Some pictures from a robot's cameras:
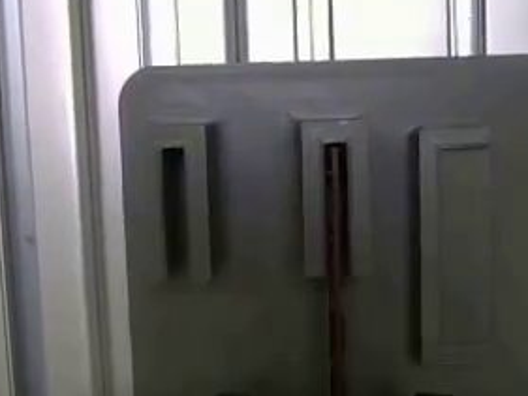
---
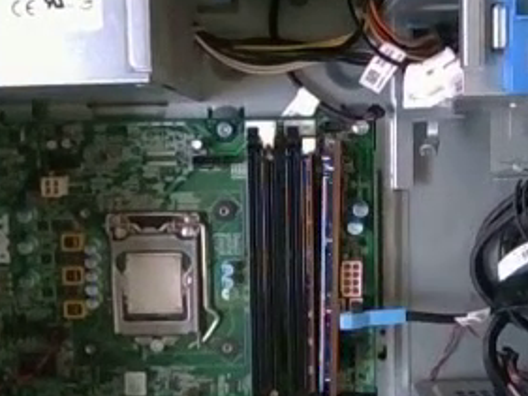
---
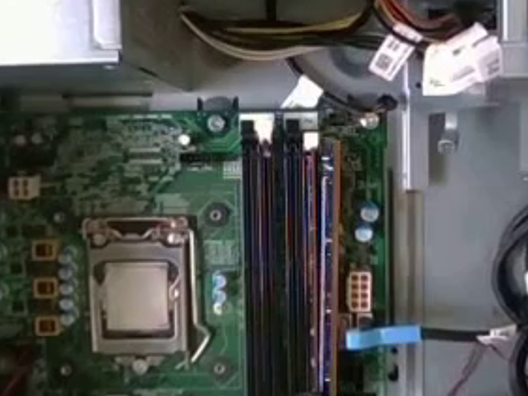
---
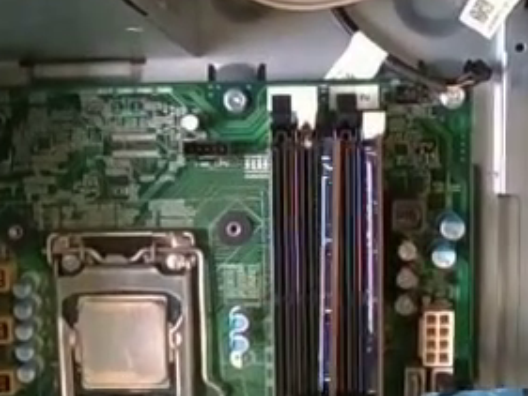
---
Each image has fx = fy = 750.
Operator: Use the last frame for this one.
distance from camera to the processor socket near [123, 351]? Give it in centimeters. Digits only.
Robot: 25
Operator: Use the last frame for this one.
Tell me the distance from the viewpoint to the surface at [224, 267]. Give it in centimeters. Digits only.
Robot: 25
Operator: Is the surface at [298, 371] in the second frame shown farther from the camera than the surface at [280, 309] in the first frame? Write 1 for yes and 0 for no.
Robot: 1
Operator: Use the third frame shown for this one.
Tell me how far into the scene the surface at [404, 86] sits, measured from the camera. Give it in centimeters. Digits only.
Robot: 36
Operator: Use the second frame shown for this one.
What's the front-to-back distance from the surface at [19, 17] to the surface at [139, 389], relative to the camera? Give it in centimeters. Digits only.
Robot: 16
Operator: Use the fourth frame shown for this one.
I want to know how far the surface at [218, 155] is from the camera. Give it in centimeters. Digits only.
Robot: 25
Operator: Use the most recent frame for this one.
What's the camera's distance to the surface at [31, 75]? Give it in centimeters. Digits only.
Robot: 26
